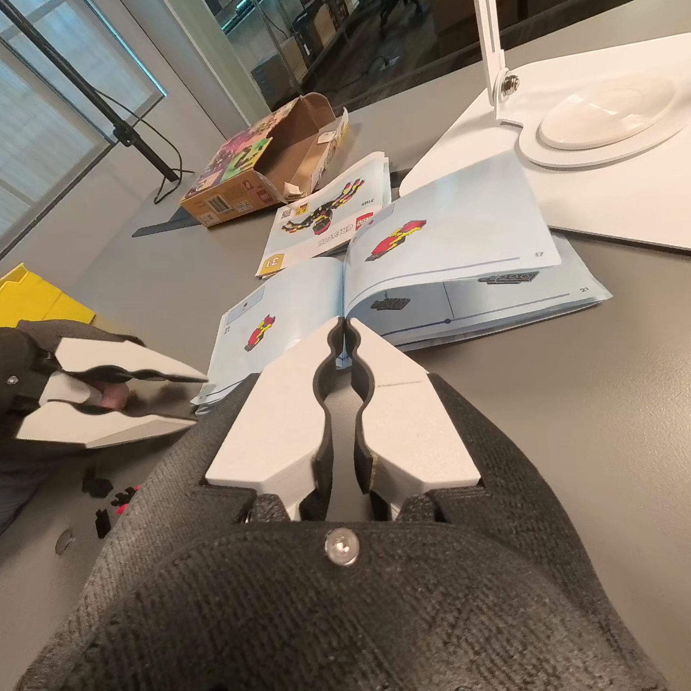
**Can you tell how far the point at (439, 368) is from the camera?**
It's roughly 156 mm from the lens.

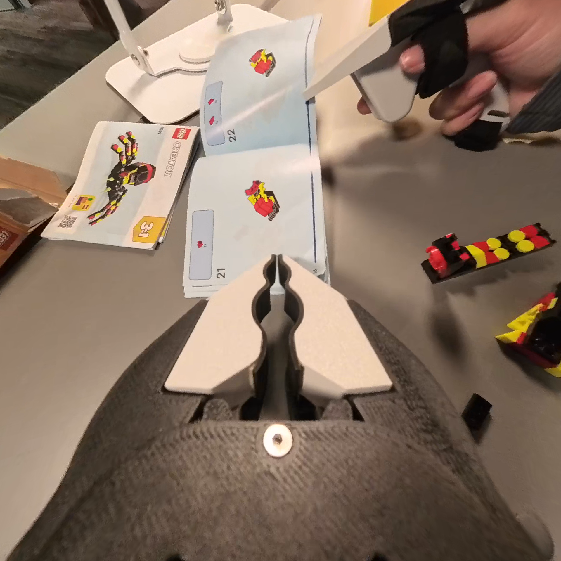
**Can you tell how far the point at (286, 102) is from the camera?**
It's roughly 191 mm from the lens.

